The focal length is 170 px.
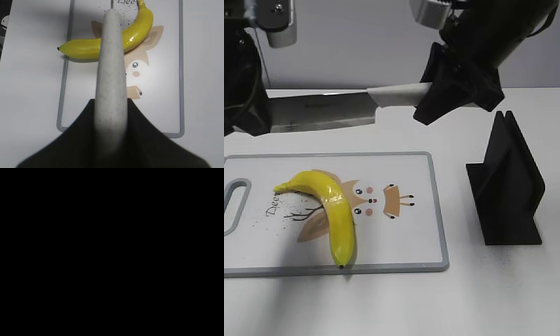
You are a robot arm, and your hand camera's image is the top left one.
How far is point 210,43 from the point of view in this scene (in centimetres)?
33.2

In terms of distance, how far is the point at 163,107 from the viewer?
311 mm

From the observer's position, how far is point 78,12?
0.342 meters

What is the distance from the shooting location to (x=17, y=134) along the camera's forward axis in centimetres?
30.5

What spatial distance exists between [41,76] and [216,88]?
1.063 feet

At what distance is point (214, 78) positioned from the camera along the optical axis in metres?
0.321

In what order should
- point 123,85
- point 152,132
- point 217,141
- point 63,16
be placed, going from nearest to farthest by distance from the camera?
point 152,132 → point 123,85 → point 217,141 → point 63,16

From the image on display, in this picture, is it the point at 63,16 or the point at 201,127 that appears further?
the point at 63,16

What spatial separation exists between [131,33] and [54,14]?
161 millimetres

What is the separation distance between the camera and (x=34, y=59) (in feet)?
1.077

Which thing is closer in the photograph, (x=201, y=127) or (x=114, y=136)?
(x=114, y=136)

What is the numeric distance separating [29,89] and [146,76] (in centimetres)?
21.7

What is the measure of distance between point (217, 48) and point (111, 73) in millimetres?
309

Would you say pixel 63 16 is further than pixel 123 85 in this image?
Yes

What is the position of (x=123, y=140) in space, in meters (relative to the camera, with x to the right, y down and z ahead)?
(0.006, 0.033, 0.091)

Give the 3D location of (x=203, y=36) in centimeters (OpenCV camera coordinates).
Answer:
(17.5, -7.9, 33.4)

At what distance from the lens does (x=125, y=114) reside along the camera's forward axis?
9.6cm

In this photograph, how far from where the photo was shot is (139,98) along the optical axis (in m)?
0.313

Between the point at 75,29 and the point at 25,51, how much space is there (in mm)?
104

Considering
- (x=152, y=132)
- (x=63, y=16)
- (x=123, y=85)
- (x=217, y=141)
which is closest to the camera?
(x=152, y=132)

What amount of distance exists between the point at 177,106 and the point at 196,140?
0.067 metres

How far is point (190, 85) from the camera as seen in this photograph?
1.046ft

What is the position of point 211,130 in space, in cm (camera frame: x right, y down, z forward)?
(17.4, 9.4, 30.5)
